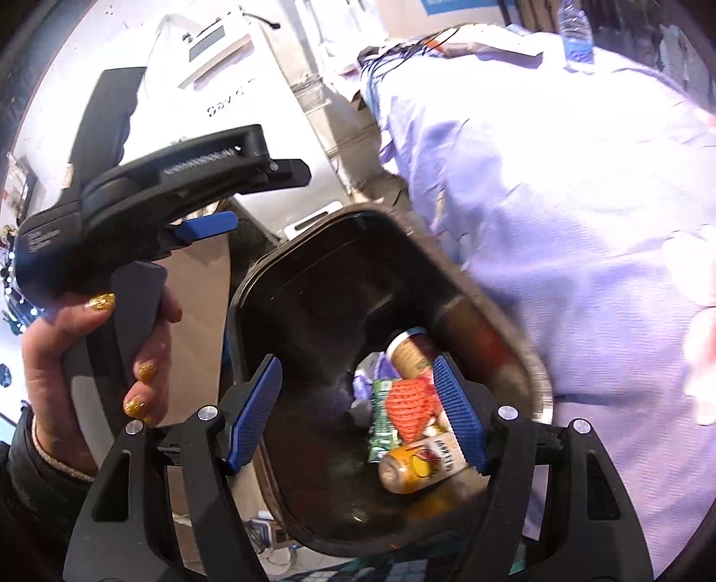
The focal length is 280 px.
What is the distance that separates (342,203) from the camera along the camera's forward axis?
1.000 metres

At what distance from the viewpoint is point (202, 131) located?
2.272ft

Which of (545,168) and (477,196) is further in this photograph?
(477,196)

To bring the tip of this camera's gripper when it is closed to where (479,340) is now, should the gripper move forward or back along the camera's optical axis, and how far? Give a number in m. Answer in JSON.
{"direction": "forward", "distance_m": 0.078}

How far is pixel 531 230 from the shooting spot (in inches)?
6.12

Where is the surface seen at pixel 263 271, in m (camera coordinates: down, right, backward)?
(-0.021, -0.107, -0.296)

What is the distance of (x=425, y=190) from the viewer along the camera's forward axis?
34.2 cm

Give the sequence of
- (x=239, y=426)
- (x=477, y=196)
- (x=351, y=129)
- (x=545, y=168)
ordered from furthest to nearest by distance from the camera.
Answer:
(x=351, y=129) → (x=477, y=196) → (x=545, y=168) → (x=239, y=426)

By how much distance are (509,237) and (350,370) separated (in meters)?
0.375

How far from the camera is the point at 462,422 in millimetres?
82

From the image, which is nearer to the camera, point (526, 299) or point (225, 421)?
point (225, 421)

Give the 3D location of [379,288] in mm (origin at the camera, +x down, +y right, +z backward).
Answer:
(-3, 28, -392)

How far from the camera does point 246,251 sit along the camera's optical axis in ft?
4.767

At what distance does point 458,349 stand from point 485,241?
0.472 ft

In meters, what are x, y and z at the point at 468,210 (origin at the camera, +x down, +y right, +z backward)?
(-0.071, 0.097, -0.225)

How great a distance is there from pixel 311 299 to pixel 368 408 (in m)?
0.185

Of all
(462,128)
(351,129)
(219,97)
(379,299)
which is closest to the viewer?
(462,128)

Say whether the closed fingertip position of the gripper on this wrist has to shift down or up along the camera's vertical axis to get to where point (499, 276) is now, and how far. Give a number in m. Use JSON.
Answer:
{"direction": "up", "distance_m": 0.046}

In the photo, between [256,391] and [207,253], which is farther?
[207,253]

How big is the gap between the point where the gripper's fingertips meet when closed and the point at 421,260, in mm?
141

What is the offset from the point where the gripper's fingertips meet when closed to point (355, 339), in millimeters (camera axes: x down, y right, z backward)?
(46, -7, -330)

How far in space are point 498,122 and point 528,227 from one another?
128 millimetres

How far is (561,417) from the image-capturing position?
4.32 inches

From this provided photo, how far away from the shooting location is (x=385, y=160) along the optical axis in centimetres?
55.1

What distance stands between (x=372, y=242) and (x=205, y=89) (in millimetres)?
867

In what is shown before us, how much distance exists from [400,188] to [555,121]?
45.25 inches

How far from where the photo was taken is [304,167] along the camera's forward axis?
13.7 cm
